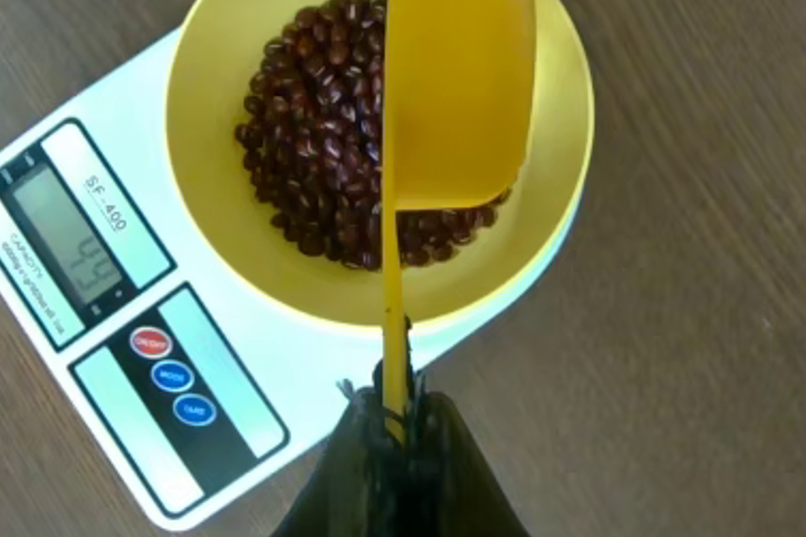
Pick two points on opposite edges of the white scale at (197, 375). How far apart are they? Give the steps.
True span ≈ 15.2 cm
Opposite edges: (54, 113), (287, 461)
Apparent span = √((287 - 54)² + (461 - 113)²) = 419 px
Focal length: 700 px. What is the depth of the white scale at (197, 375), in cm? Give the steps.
Distance = focal length × true span / apparent span = 700 × 15.2 / 419 = 25.4 cm
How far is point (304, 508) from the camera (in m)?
0.06
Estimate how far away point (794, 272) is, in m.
0.28
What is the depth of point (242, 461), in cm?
24.5
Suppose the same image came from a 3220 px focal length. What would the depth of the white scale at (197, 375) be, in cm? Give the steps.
Distance = focal length × true span / apparent span = 3220 × 15.2 / 419 = 116.8 cm
